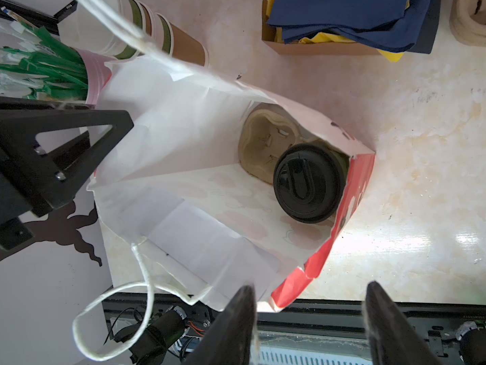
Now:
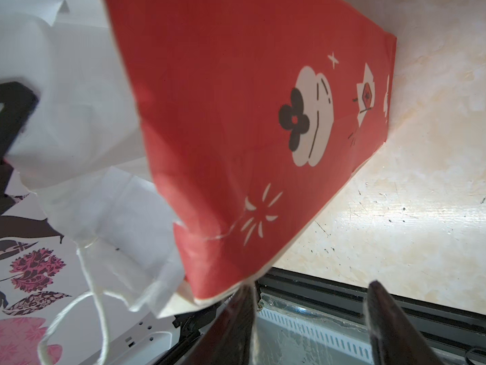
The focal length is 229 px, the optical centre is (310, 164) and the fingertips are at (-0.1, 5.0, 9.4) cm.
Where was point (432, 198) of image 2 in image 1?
[361, 218]
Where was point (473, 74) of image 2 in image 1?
[378, 138]
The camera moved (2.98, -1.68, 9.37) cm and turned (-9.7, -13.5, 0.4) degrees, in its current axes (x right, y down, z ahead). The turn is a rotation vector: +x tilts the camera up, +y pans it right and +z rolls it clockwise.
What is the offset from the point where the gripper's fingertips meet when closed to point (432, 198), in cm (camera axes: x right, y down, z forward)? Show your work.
In image 1: (361, 218)
Lens distortion: small, but non-square pixels can throw off triangulation
Depth ~ 26.7 cm
Right of the camera ~ 14.3 cm
Down from the camera ~ 3.8 cm
From the fingertips = (right, down, depth) - fingertips = (14.3, 3.8, 26.7) - (-0.1, 5.0, 9.4) = (14.4, -1.2, 17.3) cm
Between the fingers? no
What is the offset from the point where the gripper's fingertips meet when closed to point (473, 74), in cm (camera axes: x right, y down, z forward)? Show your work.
In image 1: (378, 138)
Lens distortion: small
With the camera's turn undone = (378, 138) rotated by (9.7, 13.5, -0.4) degrees = (446, 91)
Shift in x = 446 - 473 = -27 px
Pixels from centre = 446 - 310 = 136 px
Depth = (focal length * move right - pixels from centre * move ahead) / shift = (229 * 2.98 - 136 * 9.37) / (-27) = (682.42 - 1274.32) / (-27) = -591.9 / (-27) = 21.9 cm
Right of the camera ~ 15.8 cm
Down from the camera ~ -8.0 cm
From the fingertips = (right, down, depth) - fingertips = (15.8, -8.0, 21.9) - (-0.1, 5.0, 9.4) = (15.9, -13.0, 12.5) cm
Between the fingers? no
